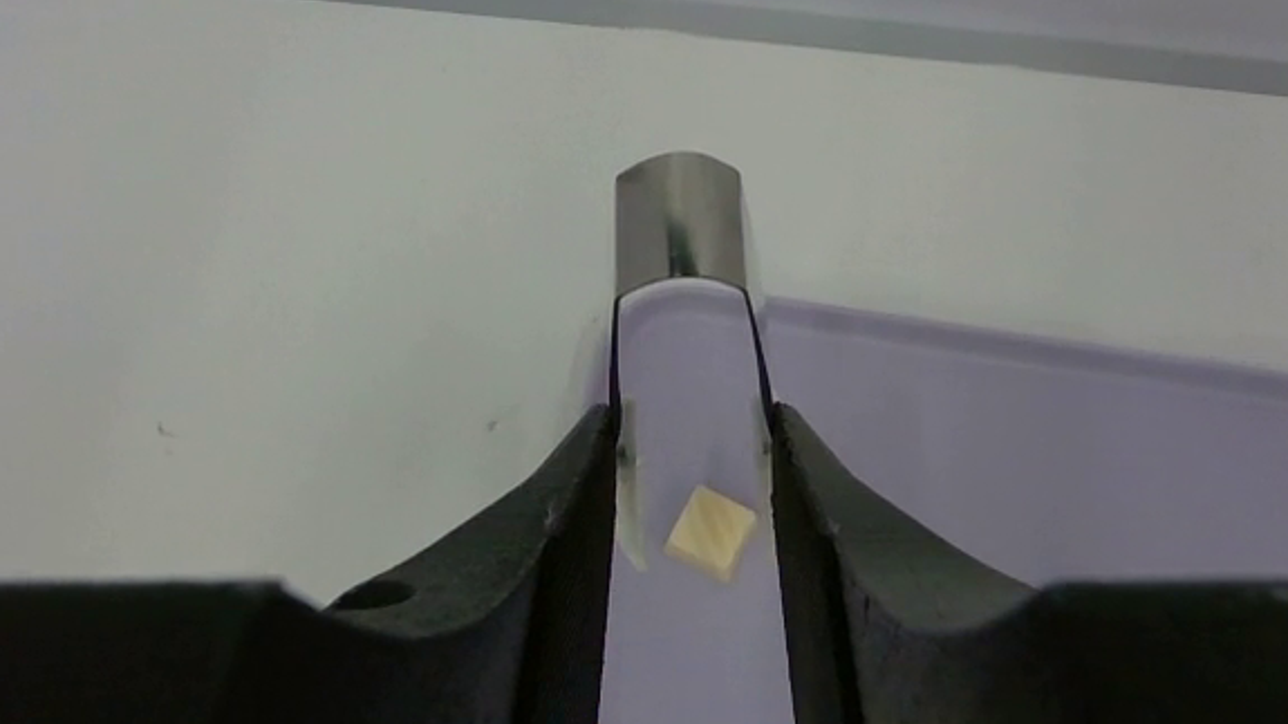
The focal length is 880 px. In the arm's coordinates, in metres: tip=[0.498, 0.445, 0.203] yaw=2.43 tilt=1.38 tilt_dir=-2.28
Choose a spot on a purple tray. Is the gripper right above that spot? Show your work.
Purple tray: at (1058, 460)
Where the gripper would land: (710, 616)
Error right in the image ≈ 0.130 m
Error up in the image ≈ 0.053 m
Image right, in the arm's axes = (cos(yaw), sin(yaw)) = (cos(2.43), sin(2.43)) = (-0.757, 0.653)
Image up, in the arm's axes = (-sin(yaw), cos(yaw)) = (-0.653, -0.757)
Move = error right × image right + error up × image up = 0.130 × (-0.757, 0.653) + 0.053 × (-0.653, -0.757) = (-0.133, 0.045) m
New position = tip + move = (0.498, 0.445) + (-0.133, 0.045) = (0.365, 0.490) m
Distance to move = √((-0.133)² + 0.045²) = 0.140 m
Lined up (within 0.02 m)? 0.140 ≥ 0.02, so no
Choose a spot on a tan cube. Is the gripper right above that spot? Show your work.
Tan cube: at (711, 534)
Where the gripper would land: (710, 616)
Error right in the image ≈ 0.000 m
Error up in the image ≈ 0.025 m
Image right, in the arm's axes = (cos(yaw), sin(yaw)) = (cos(2.43), sin(2.43)) = (-0.757, 0.653)
Image up, in the arm's axes = (-sin(yaw), cos(yaw)) = (-0.653, -0.757)
Move = error right × image right + error up × image up = 0.000 × (-0.757, 0.653) + 0.025 × (-0.653, -0.757) = (-0.016, -0.019) m
New position = tip + move = (0.498, 0.445) + (-0.016, -0.019) = (0.482, 0.426) m
Distance to move = √((-0.016)² + (-0.019)²) = 0.025 m
Lined up (within 0.02 m)? 0.025 ≥ 0.02, so no
